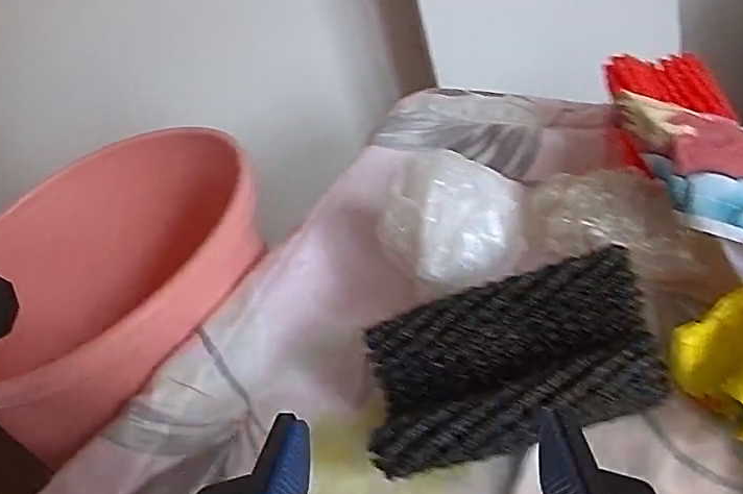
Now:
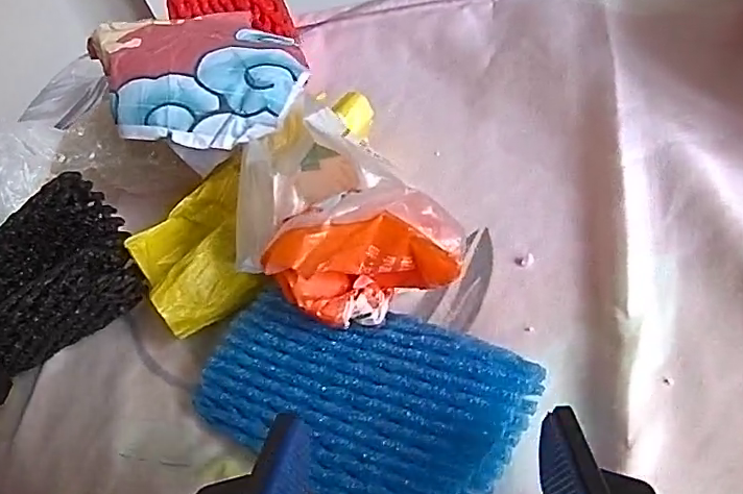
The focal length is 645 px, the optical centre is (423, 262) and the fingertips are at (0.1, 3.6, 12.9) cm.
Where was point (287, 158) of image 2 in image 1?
out of view
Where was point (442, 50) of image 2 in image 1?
out of view
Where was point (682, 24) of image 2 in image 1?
out of view
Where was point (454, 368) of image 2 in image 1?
out of view
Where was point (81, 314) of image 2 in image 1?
[615, 399]
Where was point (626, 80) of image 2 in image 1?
out of view
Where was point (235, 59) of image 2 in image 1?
out of view
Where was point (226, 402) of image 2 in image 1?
out of view
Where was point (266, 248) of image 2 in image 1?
out of view
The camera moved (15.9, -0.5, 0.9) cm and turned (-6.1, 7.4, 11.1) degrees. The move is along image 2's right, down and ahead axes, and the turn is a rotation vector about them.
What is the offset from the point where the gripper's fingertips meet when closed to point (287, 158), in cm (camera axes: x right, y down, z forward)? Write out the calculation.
Match in image 1: out of view, so can't triangulate
Depth ≈ 16.8 cm
Right of the camera = (x - centre x) · depth / focal length = (287 - 423) · 16.8 / 645 = -3.5 cm
Down from the camera = (y - centre y) · depth / focal length = (158 - 262) · 16.8 / 645 = -2.7 cm
From the fingertips = (right, down, depth) - fingertips = (-3.5, -2.7, 16.8) - (0.1, 3.6, 12.9) = (-3.6, -6.3, 3.9) cm
Would the fingertips close on that exact spot? no
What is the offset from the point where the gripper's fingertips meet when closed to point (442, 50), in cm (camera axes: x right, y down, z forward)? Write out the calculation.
Match in image 1: out of view, so can't triangulate
Depth ≈ 25.2 cm
Right of the camera ≈ 0.8 cm
Down from the camera ≈ -8.6 cm
From the fingertips = (right, down, depth) - fingertips = (0.8, -8.6, 25.2) - (0.1, 3.6, 12.9) = (0.7, -12.2, 12.3) cm
Would the fingertips close on that exact spot? no
